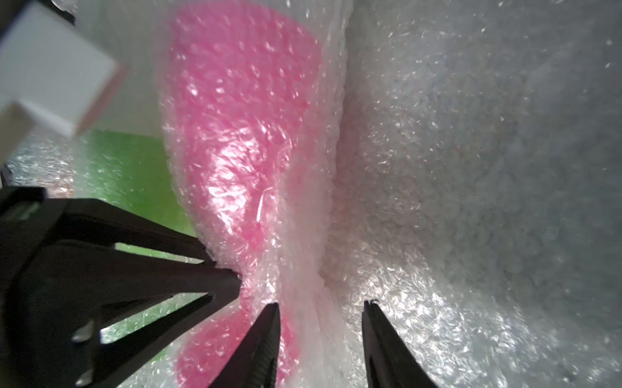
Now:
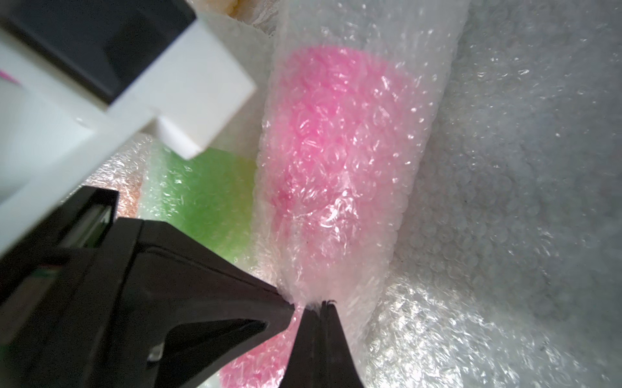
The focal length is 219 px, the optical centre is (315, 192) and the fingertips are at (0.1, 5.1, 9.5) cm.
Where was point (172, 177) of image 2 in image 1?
[94, 167]
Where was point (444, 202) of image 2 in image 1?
[373, 162]
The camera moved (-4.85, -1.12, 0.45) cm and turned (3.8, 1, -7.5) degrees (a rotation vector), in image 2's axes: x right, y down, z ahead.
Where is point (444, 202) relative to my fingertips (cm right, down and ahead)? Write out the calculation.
Same point in image 1: (373, 162)
Lens distortion: small
Corrected for the turn = (373, 162) rotated by (-3.8, -1, 7.5) degrees = (371, 184)
Shift in x = 371 - 444 = -73 px
Pixels from centre = 371 - 315 = 56 px
Depth = (focal length × move right - pixels from centre × move ahead) / shift = (219 × (-4.85) - 56 × 0.45) / (-73) = (-1062.15 - 25.2) / (-73) = -1087.35 / (-73) = 14.9 cm
Right of the camera = (x - centre x) × depth / focal length = (444 - 315) × 14.9 / 219 = 8.8 cm
Down from the camera = (y - centre y) × depth / focal length = (202 - 192) × 14.9 / 219 = 0.7 cm
Offset = (right, down, depth) - fingertips = (8.8, 0.7, 14.9) - (0.1, 5.1, 9.5) = (8.7, -4.4, 5.4) cm
Between the fingers? no
